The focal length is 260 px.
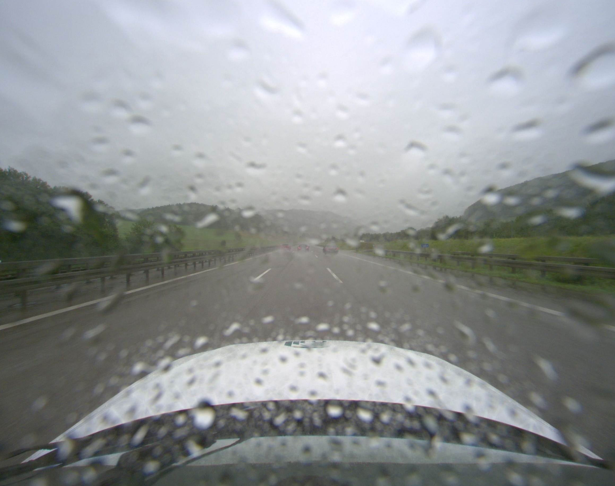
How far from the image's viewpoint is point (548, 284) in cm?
884

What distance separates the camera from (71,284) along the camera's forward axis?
8.01 meters

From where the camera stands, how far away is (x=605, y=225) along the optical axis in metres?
40.4

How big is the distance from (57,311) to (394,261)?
1874 cm

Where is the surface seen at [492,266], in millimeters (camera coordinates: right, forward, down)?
(8808, 12491, 1097)

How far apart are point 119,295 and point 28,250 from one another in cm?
3251

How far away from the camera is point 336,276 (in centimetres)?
1154

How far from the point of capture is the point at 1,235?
24.9 m

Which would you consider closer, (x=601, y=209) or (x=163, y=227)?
(x=601, y=209)

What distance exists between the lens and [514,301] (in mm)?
6435

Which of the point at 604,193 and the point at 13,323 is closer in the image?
the point at 13,323

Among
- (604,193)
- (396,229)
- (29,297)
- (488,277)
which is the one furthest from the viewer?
(604,193)

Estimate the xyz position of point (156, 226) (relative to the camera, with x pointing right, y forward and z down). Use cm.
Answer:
(-3399, 5722, -371)

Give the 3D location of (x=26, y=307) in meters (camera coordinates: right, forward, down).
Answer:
(-7.20, 6.44, 1.62)

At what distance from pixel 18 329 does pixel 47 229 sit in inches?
1331

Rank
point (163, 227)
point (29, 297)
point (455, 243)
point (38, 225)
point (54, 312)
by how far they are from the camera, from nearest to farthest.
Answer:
point (54, 312) < point (29, 297) < point (455, 243) < point (38, 225) < point (163, 227)

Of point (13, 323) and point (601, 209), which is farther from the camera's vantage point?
point (601, 209)

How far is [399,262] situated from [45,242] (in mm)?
38782

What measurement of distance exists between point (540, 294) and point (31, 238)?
4241cm

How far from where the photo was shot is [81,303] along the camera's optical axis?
22.4ft

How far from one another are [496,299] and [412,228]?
43.0 feet

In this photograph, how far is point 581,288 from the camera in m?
7.85

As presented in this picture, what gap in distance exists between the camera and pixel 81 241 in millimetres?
34817
